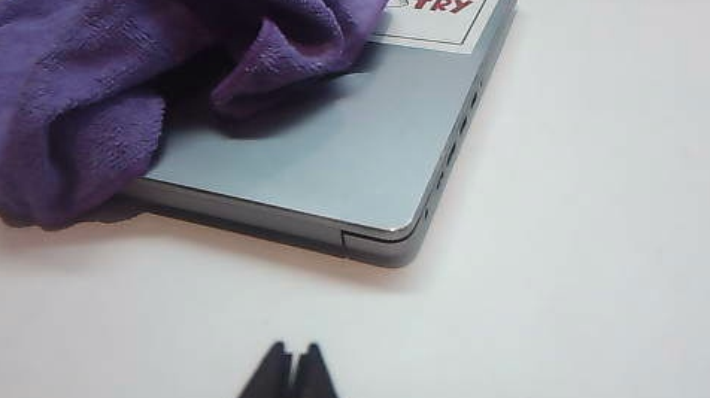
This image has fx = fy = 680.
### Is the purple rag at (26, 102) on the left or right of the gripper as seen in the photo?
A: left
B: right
A

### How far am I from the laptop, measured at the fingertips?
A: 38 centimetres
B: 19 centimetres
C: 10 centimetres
B

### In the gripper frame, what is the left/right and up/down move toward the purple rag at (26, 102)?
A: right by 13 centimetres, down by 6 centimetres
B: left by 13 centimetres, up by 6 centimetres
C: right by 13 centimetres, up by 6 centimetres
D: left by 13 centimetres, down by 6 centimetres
D

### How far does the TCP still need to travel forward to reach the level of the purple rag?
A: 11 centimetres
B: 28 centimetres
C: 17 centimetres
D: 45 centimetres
C

